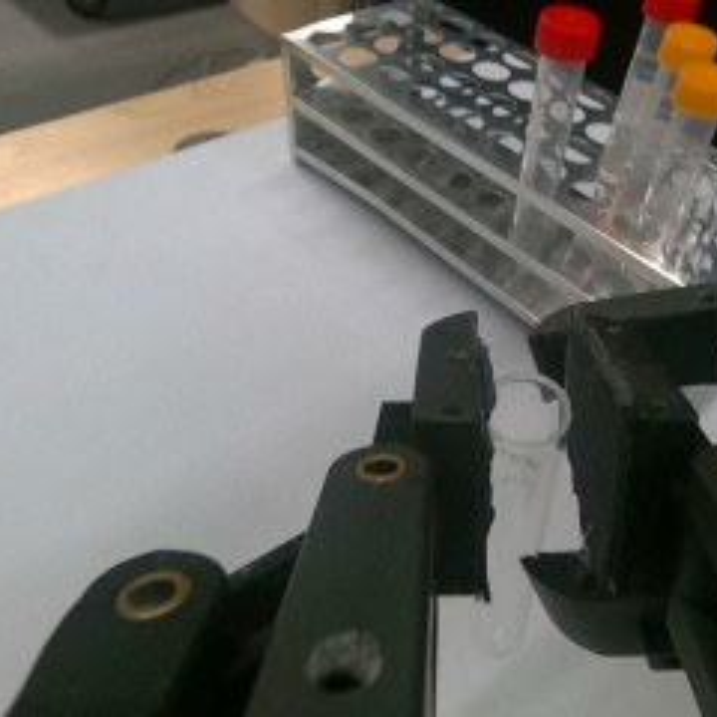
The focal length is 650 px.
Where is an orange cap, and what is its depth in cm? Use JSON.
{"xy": [706, 94], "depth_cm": 22.1}
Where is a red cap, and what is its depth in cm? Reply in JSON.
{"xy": [575, 40], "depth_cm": 21.9}
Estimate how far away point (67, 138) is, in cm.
39.6
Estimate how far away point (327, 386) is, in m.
0.272
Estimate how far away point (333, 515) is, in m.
0.065
